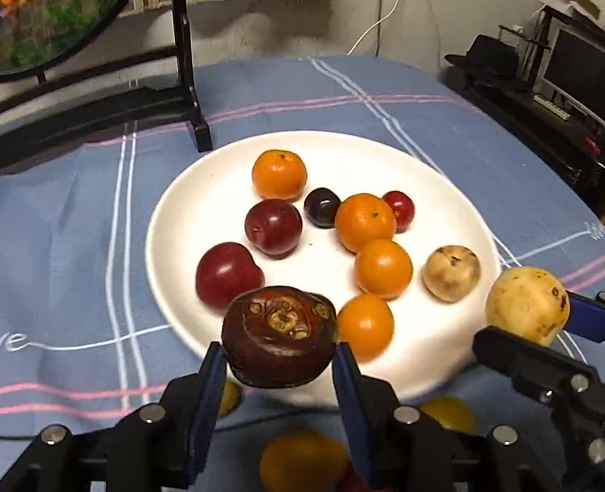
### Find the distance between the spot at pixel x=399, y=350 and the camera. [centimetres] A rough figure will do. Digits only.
20

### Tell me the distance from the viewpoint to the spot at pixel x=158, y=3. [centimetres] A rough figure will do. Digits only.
69

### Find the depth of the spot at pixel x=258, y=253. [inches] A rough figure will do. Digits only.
10

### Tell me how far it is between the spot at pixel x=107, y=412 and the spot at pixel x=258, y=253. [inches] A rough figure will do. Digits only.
6

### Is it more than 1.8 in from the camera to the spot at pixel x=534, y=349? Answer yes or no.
Yes.

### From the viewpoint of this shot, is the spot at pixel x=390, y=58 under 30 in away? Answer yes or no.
No.

